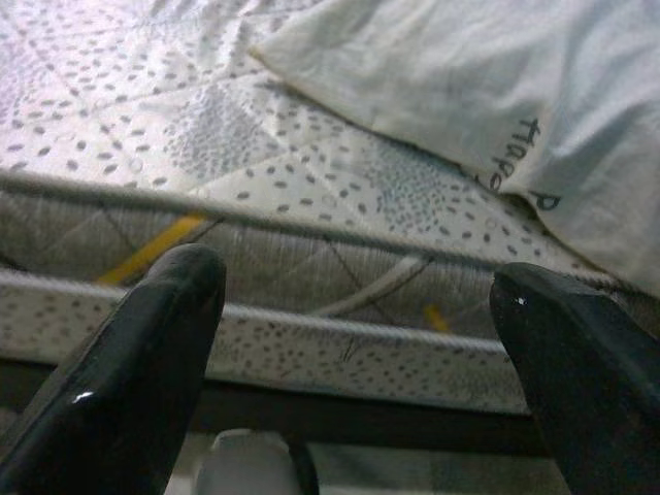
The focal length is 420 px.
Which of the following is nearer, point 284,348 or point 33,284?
point 33,284

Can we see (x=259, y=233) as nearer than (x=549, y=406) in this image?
No

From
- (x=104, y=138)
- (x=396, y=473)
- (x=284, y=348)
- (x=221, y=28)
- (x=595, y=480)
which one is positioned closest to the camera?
(x=595, y=480)

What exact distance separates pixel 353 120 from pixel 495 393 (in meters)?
0.275

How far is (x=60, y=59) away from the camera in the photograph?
0.312 metres

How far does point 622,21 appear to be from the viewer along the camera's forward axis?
0.792 ft

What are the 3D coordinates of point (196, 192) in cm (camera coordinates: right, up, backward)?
(-8.6, 3.4, -25.6)

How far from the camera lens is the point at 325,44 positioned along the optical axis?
307 millimetres

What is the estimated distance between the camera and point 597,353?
0.064 m

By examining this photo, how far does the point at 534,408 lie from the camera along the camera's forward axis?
8.3 cm

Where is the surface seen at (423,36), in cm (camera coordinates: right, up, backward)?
(5.7, 14.0, -27.8)

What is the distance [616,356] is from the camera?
0.061 meters

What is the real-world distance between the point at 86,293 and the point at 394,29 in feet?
0.875

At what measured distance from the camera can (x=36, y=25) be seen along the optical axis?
1.092 ft

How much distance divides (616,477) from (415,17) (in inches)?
11.31

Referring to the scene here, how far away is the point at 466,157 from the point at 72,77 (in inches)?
11.45

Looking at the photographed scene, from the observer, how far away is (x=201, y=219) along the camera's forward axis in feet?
0.824

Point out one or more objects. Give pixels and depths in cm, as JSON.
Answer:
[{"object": "pillow", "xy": [494, 93], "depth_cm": 26.5}]
